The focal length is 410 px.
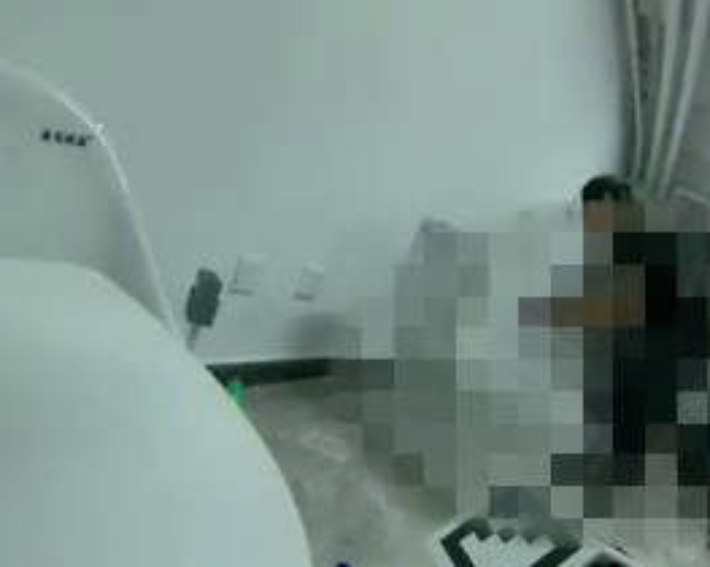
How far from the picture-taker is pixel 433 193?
5.249ft

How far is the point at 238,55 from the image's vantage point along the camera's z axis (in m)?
0.84

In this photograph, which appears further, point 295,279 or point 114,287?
point 295,279

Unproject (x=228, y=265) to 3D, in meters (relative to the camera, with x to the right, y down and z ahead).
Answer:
(-0.317, -0.053, 1.030)

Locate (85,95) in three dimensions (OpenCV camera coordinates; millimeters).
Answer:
(-443, -350, 639)

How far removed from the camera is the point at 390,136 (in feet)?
4.25

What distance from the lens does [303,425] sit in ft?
3.81

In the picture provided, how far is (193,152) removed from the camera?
0.85m

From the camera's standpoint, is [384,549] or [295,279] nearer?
[384,549]

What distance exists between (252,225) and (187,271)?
202mm

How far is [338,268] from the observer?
1361 mm

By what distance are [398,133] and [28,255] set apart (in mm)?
1140

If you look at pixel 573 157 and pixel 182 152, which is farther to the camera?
pixel 573 157

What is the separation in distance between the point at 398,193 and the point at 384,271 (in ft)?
0.95

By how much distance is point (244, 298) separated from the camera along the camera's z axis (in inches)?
43.53

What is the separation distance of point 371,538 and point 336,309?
81.3cm

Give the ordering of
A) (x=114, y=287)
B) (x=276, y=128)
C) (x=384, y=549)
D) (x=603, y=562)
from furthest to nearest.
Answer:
1. (x=276, y=128)
2. (x=384, y=549)
3. (x=114, y=287)
4. (x=603, y=562)

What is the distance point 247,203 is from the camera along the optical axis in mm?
1007

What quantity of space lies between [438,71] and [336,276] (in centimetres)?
74.1

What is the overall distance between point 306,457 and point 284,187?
2.321 feet

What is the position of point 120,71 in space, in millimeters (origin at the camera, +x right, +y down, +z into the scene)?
(-394, -397, 670)

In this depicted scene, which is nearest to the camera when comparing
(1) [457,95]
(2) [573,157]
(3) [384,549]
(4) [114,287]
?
(4) [114,287]

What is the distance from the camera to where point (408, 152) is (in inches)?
54.82
